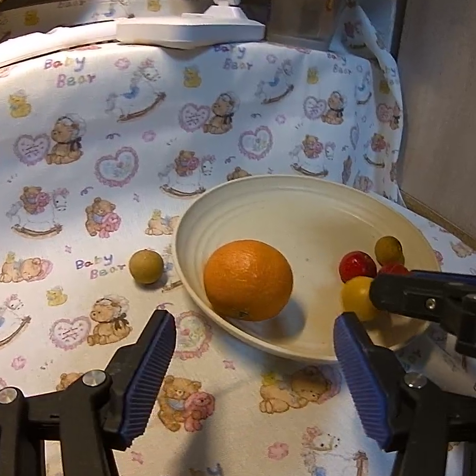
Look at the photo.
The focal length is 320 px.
A vertical partition drawn in the image halfway between the orange at (248, 279) and the small yellow fruit at (145, 265) splits the picture in two. Which part holds the small yellow fruit at (145, 265): right or left?
A. right
B. left
Answer: B.
If one were laid flat on top of the other, which could completely hide the other from above, the orange at (248, 279) or the small yellow fruit at (145, 265)?
A. the small yellow fruit
B. the orange
Answer: B.
Swinging the camera left or right would put the small yellow fruit at (145, 265) closer to the centre of view. Which is it?
A. right
B. left
Answer: B.
Which would use up less space in a suitcase: the small yellow fruit at (145, 265) or the orange at (248, 279)?
A. the small yellow fruit
B. the orange
Answer: A.
